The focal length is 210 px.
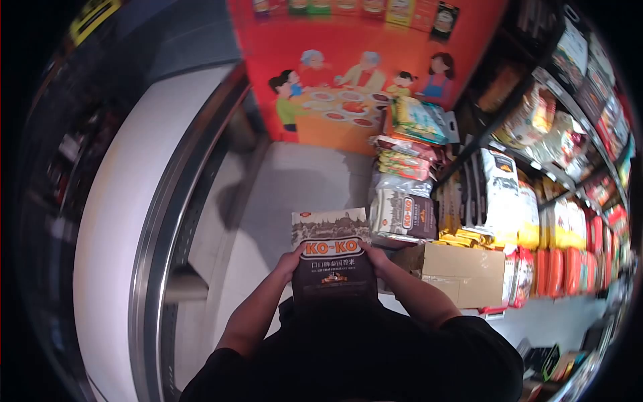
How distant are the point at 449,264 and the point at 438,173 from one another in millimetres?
708

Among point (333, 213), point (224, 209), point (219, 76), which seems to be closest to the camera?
point (333, 213)

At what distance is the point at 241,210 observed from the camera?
1.673 m

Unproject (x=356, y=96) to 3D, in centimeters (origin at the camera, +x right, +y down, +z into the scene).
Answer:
(17.4, -73.3, 127.1)

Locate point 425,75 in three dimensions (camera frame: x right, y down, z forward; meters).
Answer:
(0.564, -0.763, 0.950)

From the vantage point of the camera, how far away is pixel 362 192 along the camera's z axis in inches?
77.89

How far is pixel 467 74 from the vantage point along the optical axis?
0.793 m

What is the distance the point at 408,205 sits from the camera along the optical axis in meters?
1.253

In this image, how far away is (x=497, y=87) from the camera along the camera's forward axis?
0.639 m

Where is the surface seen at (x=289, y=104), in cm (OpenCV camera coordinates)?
(-31.6, -76.8, 143.3)

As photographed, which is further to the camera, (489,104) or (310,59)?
(310,59)

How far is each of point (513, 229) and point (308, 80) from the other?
1.758 m

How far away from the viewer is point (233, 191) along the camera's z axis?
5.476ft

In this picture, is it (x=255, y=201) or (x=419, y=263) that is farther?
(x=255, y=201)

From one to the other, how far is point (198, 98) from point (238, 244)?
3.892 feet

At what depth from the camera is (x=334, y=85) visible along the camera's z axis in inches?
46.80

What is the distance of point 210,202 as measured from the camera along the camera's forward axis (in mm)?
1577

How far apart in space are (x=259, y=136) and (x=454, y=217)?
1781mm

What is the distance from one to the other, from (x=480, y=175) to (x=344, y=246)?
2.754 ft

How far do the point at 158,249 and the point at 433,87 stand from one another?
5.880 feet

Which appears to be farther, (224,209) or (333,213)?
(224,209)

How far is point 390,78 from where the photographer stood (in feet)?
3.525

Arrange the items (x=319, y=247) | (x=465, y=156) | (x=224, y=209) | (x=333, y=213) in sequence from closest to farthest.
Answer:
(x=319, y=247) < (x=333, y=213) < (x=465, y=156) < (x=224, y=209)
